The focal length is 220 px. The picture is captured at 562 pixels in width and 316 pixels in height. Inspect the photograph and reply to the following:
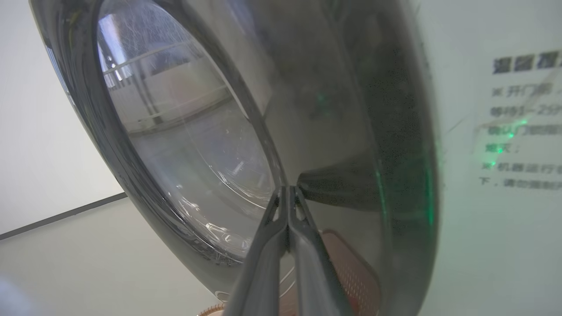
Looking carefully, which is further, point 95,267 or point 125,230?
point 125,230

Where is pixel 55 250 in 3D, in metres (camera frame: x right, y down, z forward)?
(-1.105, 0.458, 0.983)

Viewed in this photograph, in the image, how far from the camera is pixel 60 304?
26.49 inches

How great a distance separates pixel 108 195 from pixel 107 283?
0.784m

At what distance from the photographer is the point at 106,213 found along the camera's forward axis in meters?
1.215

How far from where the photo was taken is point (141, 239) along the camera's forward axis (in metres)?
0.908

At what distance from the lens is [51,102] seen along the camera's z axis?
102.1 cm

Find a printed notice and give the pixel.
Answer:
[522, 123]

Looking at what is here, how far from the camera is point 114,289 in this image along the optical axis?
0.692 metres

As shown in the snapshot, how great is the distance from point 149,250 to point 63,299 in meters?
0.304

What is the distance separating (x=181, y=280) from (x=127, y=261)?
1.019ft

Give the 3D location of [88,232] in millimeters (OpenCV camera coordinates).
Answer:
(-1000, 390, 1069)

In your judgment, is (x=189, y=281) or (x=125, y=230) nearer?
(x=189, y=281)

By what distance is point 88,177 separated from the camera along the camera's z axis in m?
1.239

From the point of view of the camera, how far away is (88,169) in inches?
48.09

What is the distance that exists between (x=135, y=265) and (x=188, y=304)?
13.55 inches

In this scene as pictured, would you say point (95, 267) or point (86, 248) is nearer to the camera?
point (95, 267)

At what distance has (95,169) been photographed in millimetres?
1237
